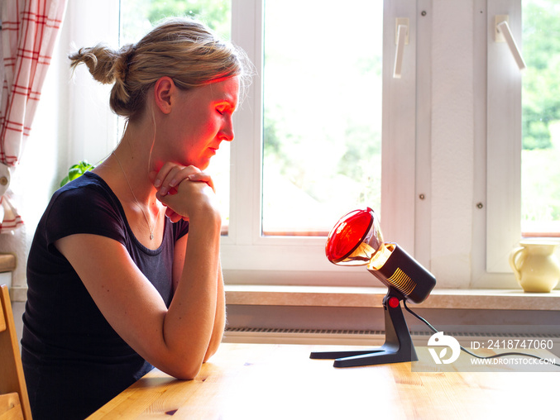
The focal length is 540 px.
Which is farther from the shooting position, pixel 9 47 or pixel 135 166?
pixel 9 47

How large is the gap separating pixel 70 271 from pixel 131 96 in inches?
16.1

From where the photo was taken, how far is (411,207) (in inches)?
79.6

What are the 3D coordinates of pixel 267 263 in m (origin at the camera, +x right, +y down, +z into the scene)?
(-0.05, 0.21, 2.11)

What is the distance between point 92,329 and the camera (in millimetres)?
1080

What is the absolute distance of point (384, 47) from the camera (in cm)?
206

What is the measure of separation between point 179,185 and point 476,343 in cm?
118

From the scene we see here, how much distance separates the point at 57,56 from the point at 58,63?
3 centimetres

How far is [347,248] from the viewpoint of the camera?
1.07m

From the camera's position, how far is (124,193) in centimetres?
117

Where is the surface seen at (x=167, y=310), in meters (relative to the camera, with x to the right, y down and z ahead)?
(-0.21, 0.19, 1.01)

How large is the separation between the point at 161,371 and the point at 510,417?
0.61 meters

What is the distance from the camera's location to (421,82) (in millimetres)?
2025

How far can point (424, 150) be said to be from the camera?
6.62 ft

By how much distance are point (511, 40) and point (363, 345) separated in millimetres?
1183

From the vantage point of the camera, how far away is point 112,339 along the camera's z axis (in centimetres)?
109

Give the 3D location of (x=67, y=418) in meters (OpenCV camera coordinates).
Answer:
(-0.42, 0.41, 1.07)

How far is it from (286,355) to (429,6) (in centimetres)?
146

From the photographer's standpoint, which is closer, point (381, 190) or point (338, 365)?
point (338, 365)

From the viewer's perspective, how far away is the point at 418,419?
30.8 inches

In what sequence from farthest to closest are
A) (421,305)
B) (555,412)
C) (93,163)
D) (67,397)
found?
(93,163)
(421,305)
(67,397)
(555,412)

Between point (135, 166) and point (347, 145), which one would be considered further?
point (347, 145)

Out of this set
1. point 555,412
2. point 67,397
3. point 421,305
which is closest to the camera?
point 555,412
